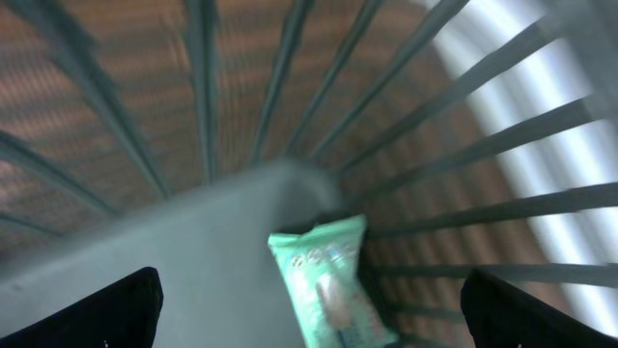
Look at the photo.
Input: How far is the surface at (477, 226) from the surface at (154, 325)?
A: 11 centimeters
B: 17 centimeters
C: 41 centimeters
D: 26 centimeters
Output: B
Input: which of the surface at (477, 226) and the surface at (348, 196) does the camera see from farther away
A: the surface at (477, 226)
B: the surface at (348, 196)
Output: B
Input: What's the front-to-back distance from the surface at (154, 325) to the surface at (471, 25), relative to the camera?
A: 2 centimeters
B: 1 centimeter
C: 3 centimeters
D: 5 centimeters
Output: D
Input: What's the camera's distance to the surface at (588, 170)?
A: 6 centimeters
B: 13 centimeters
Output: B
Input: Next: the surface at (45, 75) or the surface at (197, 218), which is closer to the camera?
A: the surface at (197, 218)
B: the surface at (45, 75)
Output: B
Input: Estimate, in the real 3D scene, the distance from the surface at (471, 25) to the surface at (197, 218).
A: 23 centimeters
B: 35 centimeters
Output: A
